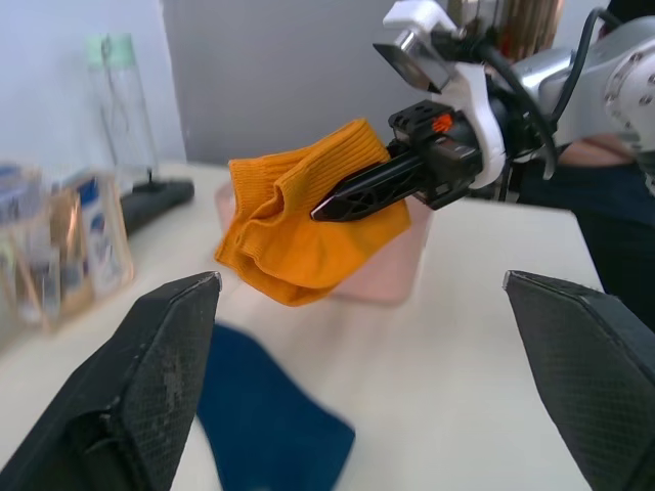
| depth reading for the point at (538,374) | 3 inches. |
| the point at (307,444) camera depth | 11 inches. |
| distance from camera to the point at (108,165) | 28 inches. |
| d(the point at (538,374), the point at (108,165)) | 31 inches. |
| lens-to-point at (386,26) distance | 9 inches. |
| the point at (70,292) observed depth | 15 inches. |
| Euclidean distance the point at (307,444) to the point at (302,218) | 6 inches. |
